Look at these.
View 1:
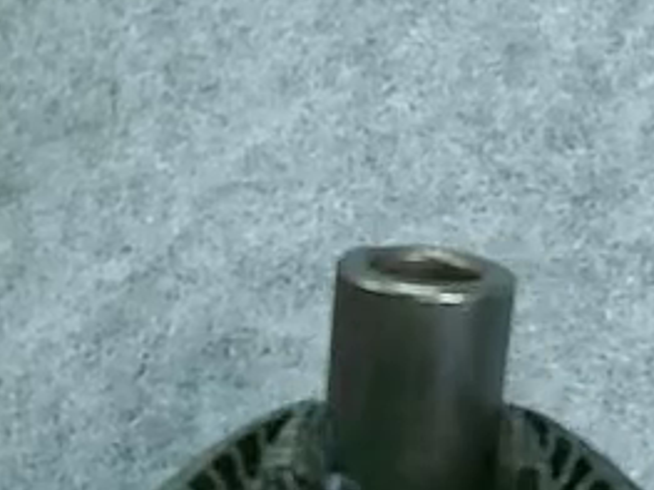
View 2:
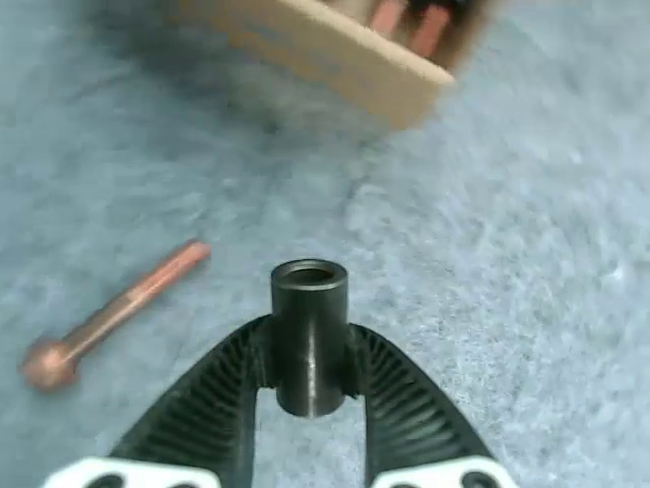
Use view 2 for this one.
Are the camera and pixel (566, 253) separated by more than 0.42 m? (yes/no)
no

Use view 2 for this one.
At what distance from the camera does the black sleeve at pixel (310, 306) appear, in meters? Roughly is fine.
Close to 0.11 m.

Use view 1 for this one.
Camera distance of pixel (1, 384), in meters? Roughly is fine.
Around 0.23 m.

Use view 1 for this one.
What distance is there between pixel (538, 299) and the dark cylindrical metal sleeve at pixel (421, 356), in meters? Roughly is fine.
Roughly 0.10 m.

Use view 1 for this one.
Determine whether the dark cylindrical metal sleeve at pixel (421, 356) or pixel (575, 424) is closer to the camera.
It's the dark cylindrical metal sleeve at pixel (421, 356).

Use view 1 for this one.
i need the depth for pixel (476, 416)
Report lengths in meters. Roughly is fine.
Around 0.12 m.

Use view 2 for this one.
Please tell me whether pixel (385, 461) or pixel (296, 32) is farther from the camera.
Pixel (296, 32) is more distant.

